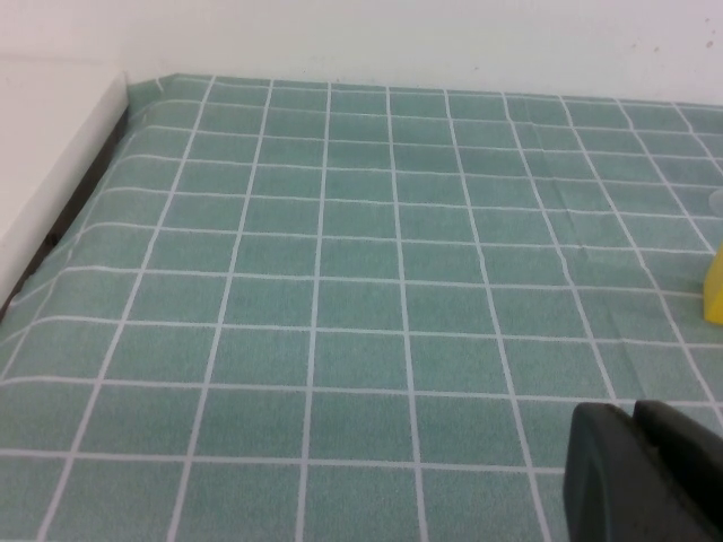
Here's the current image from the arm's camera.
Question: What's the camera's distance to the point at (237, 242) in centimeters? Round it.
Answer: 42 cm

Question: Can you tell me whether the point at (295, 386) or the point at (83, 482) is closer to the camera?
Answer: the point at (83, 482)

Question: please estimate depth for the point at (233, 341)
Answer in centimeters. Round it.
Answer: 36 cm

Question: camera to the point at (463, 344) distance pls
Answer in centimeters. Round it.
Answer: 36 cm

Question: Estimate the distance that separates the point at (463, 344) and the point at (669, 491). Answer in centimeters. Round it.
Answer: 28 cm

Question: Depth-wise, which is further back, the point at (669, 491) or the point at (566, 412)?
Answer: the point at (566, 412)

